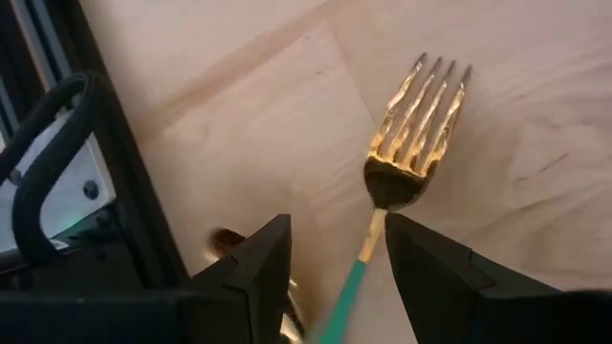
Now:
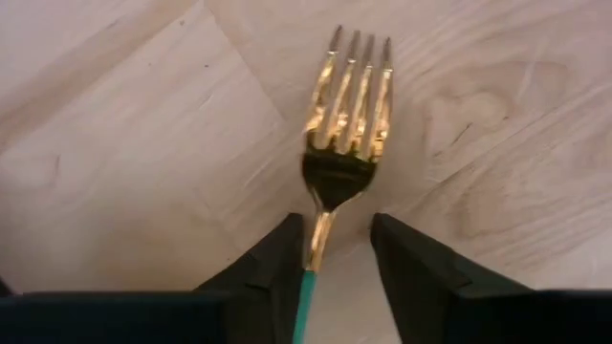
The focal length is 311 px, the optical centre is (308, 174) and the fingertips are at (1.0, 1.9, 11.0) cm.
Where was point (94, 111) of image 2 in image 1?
[236, 99]
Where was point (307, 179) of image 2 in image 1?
[366, 180]
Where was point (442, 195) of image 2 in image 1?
[518, 221]
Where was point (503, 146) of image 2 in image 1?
[603, 184]
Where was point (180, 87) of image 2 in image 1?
[296, 87]
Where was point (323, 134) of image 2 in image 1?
[390, 143]
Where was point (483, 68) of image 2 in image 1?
[590, 99]
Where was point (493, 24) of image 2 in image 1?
[605, 58]
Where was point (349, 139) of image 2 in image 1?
[410, 152]
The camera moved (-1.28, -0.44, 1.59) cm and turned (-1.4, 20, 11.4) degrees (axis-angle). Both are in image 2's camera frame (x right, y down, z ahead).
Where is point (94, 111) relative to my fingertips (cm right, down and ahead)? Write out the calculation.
Match in image 1: (236, 99)
Lens distortion: small
Without the rotation = (236, 99) rotated by (1.4, -20, -11.4) degrees = (88, 108)
Shift in x = 88 - 94 = -6 px, too small to triangulate
Estimated depth ≈ 10.1 cm
Right of the camera ≈ -7.1 cm
Down from the camera ≈ -2.1 cm
From the fingertips = (right, down, depth) - fingertips = (-7.1, -2.1, 10.1) - (1.0, 1.9, 11.0) = (-8.1, -4.0, -0.9) cm
Is that point where the fingertips would close? no
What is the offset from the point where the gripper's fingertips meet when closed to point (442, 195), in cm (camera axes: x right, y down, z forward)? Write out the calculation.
Match in image 1: (518, 221)
Lens distortion: small
Without the rotation = (518, 221) rotated by (1.4, -20, -11.4) degrees = (389, 181)
Shift in x = 389 - 442 = -53 px
Pixels from centre = 389 - 308 = 81 px
Depth = (focal length · move right - pixels from centre · move ahead) / shift = (311 · (-1.28) - 81 · 1.59) / (-53) = (-398.08 - 128.79) / (-53) = -526.87 / (-53) = 9.9 cm
Right of the camera = (x - centre x) · depth / focal length = (442 - 308) · 9.9 / 311 = 4.3 cm
Down from the camera = (y - centre y) · depth / focal length = (195 - 174) · 9.9 / 311 = 0.7 cm
From the fingertips = (right, down, depth) - fingertips = (4.3, 0.7, 9.9) - (1.0, 1.9, 11.0) = (3.3, -1.2, -1.1) cm
Is that point where the fingertips would close? maybe
